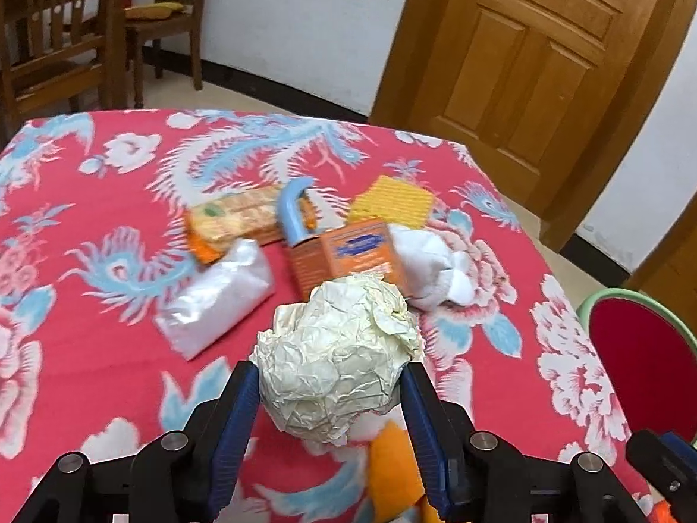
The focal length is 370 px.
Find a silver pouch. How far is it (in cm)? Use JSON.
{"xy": [217, 297], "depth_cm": 18.6}
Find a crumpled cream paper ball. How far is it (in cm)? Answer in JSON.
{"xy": [335, 355], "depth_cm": 10.8}
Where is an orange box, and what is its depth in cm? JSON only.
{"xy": [347, 256], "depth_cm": 18.8}
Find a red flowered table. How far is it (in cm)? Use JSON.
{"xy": [44, 237], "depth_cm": 21.2}
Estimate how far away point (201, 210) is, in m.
0.235
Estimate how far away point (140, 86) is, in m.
1.316
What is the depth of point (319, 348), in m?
0.110
